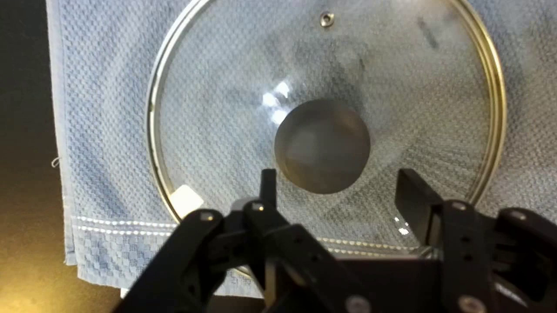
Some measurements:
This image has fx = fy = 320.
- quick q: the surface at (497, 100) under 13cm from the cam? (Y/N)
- N.
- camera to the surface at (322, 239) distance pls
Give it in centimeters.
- 27.2cm.
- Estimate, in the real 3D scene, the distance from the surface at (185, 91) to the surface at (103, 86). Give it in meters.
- 0.068m.
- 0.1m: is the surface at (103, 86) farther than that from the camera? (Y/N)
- Y.
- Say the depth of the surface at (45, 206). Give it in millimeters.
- 281mm.
